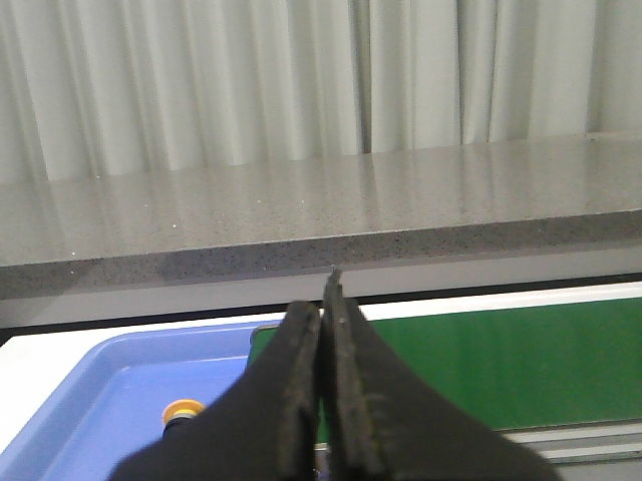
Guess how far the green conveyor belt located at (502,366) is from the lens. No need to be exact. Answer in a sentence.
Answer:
The green conveyor belt located at (502,366) appears at a camera distance of 36 cm.
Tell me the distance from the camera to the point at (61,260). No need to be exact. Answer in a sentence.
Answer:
Seen from the camera, the point at (61,260) lies at a depth of 61 cm.
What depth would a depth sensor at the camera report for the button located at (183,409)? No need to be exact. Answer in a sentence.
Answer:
The button located at (183,409) has a depth from the camera of 41 cm.
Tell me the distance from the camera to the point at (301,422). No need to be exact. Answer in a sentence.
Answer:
From where the picture was taken, the point at (301,422) is about 6 cm away.
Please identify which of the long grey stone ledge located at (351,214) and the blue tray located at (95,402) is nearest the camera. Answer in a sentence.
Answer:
The long grey stone ledge located at (351,214) and the blue tray located at (95,402) differ in depth, and the closer of them is the blue tray.
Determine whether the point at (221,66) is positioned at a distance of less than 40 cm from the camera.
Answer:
No
